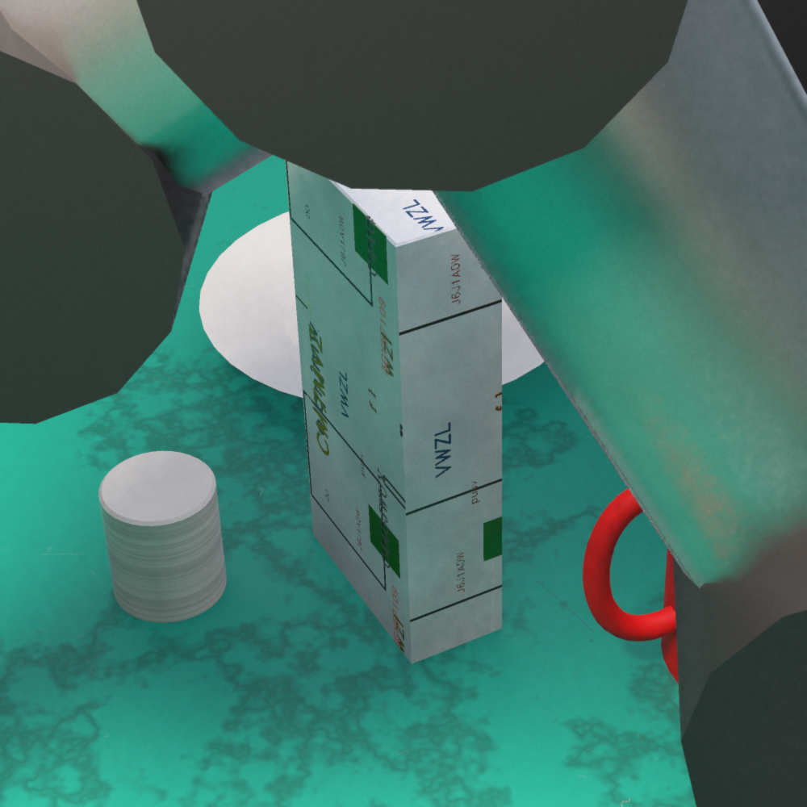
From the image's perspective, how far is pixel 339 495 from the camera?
790 millimetres

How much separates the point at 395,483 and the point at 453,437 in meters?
0.03

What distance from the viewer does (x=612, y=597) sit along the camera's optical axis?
2.400ft

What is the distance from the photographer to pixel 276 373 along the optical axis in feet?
2.98

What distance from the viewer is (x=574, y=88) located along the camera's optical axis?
37.8 cm

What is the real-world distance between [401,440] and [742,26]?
0.32 meters

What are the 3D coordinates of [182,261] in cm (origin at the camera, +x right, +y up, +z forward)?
(-5.1, 3.3, 46.1)

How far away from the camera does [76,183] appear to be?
17.72 inches

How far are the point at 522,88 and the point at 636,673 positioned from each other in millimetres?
427

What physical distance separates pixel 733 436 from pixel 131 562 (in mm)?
383

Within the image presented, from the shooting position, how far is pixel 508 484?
0.86 m

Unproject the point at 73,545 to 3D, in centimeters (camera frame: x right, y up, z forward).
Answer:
(-13.8, -6.0, 83.7)

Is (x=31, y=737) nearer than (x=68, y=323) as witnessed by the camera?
No

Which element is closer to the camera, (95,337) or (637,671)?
(95,337)

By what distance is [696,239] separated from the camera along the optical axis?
0.42 metres

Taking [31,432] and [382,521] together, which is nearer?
[382,521]

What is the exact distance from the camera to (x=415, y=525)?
734 millimetres
